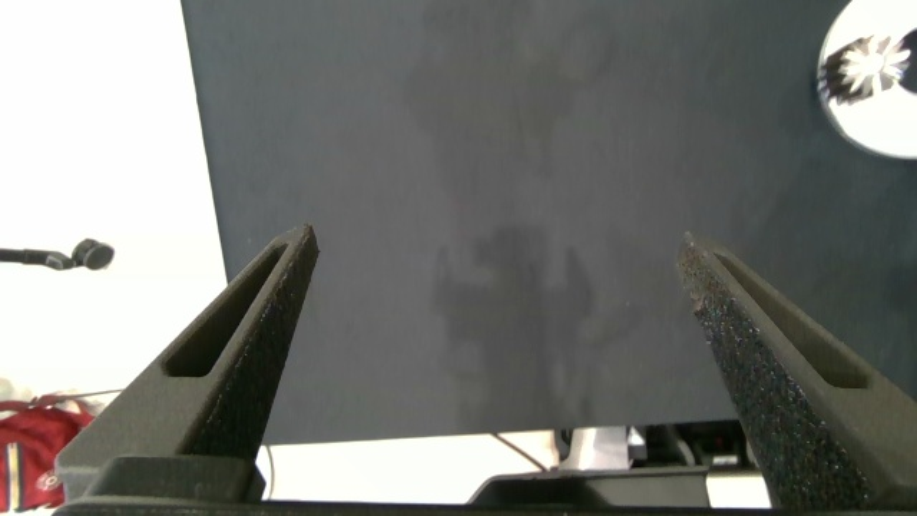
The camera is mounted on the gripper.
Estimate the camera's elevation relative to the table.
40.4 cm

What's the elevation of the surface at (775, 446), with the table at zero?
31.8 cm

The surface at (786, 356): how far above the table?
31.9 cm

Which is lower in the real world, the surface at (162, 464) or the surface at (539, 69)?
the surface at (539, 69)

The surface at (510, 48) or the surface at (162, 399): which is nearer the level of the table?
the surface at (510, 48)

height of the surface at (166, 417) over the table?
34.5 cm

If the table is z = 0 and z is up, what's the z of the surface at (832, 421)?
33.0 cm

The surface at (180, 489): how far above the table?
35.4 cm

